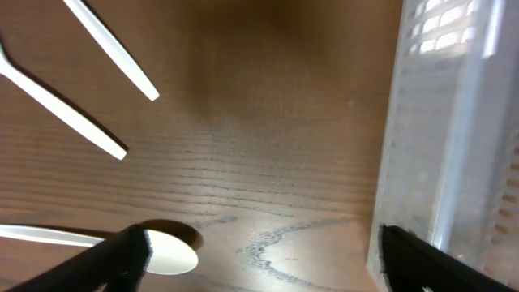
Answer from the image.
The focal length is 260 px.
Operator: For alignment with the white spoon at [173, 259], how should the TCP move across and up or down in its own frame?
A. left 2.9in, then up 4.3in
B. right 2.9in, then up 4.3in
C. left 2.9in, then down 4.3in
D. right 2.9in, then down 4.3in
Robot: C. left 2.9in, then down 4.3in
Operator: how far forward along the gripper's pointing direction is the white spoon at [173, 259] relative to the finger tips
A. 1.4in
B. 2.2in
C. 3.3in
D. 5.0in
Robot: C. 3.3in
